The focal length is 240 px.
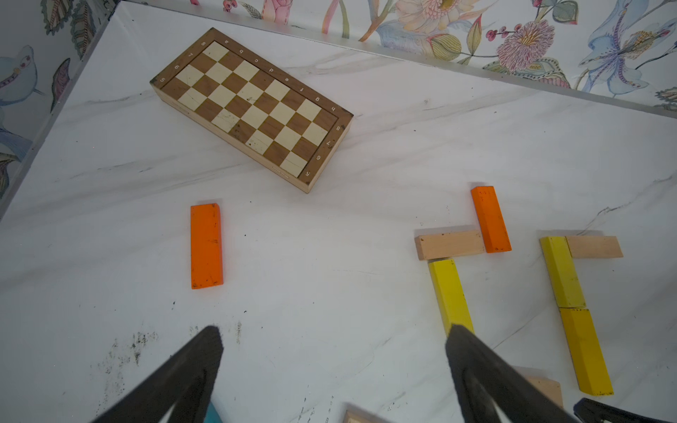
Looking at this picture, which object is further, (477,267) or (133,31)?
(133,31)

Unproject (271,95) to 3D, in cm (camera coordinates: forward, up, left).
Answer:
(32.1, 13.9, 8.6)

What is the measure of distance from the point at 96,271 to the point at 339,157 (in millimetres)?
308

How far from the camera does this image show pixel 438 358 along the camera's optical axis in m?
0.279

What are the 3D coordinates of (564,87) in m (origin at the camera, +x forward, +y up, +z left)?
(0.490, 0.229, -0.474)

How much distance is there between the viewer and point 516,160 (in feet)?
1.268

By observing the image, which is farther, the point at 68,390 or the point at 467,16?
the point at 467,16

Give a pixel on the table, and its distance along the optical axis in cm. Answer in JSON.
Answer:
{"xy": [329, 256], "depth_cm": 29.8}

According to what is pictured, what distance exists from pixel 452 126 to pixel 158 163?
432 millimetres

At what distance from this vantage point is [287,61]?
38.2 cm

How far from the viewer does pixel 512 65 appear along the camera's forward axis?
46.9 cm

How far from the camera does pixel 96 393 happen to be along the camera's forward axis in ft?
0.743

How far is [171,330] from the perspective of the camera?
0.250 meters

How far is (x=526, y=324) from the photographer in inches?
12.05

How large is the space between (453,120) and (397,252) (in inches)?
9.38

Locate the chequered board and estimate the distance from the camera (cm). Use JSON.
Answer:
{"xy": [253, 105], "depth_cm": 31.2}

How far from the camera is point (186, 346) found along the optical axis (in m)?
0.080

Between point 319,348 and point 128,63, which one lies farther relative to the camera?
point 128,63

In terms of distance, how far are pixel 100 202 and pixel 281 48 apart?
321 millimetres
